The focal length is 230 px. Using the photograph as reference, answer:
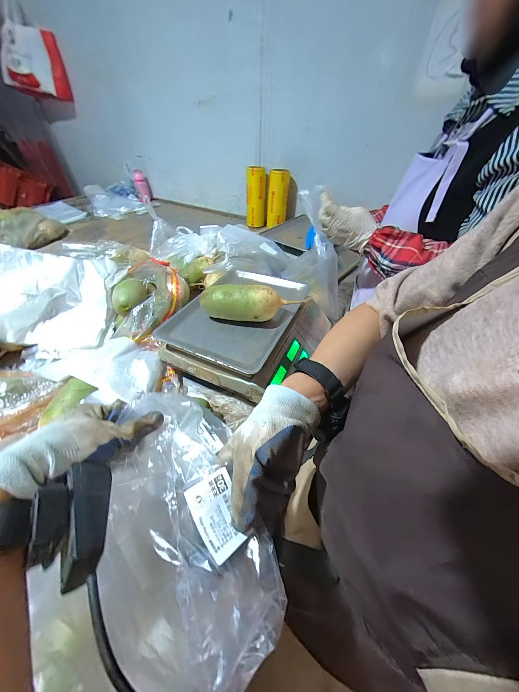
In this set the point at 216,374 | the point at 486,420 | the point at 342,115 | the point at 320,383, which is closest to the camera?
the point at 486,420

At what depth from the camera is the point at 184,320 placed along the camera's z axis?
52.5 cm

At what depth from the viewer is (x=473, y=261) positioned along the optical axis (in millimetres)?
209

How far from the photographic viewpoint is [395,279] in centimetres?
30.1

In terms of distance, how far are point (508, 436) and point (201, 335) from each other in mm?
455

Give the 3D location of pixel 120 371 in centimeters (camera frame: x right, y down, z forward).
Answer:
(-29.3, 5.4, 48.5)

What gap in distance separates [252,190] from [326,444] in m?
1.262

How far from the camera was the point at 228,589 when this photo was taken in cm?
17.4

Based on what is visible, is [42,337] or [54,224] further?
[54,224]

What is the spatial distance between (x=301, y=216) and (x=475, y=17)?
68.4cm

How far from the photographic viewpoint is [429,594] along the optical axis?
0.111 m

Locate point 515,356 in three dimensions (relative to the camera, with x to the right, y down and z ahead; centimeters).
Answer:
(14.7, 0.6, 13.2)

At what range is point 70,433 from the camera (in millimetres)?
195

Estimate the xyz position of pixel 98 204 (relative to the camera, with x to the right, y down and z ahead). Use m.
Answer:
(-1.020, -0.896, 1.461)

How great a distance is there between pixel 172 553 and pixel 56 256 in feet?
2.514

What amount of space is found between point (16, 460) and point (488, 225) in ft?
1.347

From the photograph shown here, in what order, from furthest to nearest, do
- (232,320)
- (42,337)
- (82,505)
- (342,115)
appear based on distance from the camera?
(342,115), (42,337), (232,320), (82,505)

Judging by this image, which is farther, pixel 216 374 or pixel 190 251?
pixel 190 251

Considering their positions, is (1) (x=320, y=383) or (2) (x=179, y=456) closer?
(2) (x=179, y=456)

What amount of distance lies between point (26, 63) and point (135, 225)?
118.0 cm

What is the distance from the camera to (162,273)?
2.165 ft

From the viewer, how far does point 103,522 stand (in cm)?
15.5

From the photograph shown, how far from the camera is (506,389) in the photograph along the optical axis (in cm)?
11.9
